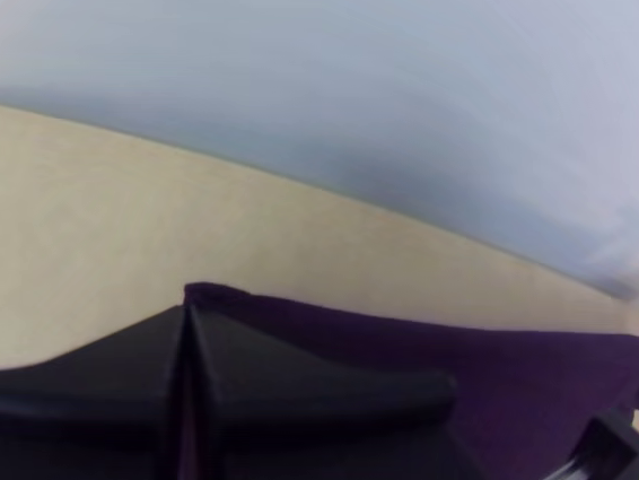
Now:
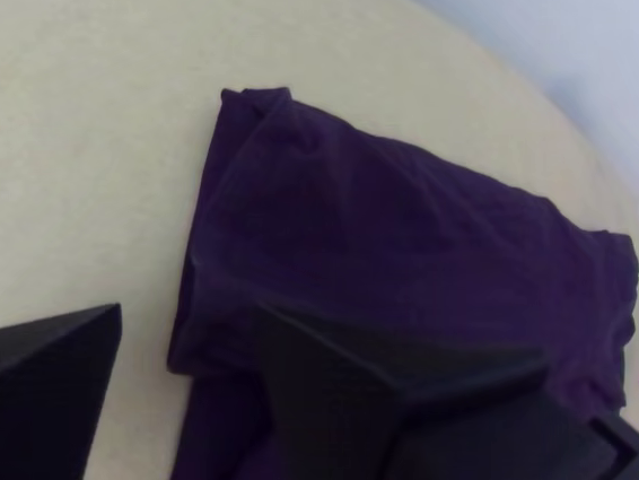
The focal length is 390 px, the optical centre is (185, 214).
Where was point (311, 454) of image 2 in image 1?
on the gripper
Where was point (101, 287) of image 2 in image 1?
out of view
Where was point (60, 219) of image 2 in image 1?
out of view
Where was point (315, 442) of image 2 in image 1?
on the gripper
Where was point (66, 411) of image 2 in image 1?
on the gripper
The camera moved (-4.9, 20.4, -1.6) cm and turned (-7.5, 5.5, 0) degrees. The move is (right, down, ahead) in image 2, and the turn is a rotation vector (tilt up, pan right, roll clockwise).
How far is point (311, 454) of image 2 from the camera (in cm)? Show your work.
In image 1: it moves with the camera, so can't triangulate
Depth by eye: about 6.5 cm
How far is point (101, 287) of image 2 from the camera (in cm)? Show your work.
In image 1: out of view, so can't triangulate
Depth by eye: about 17.5 cm
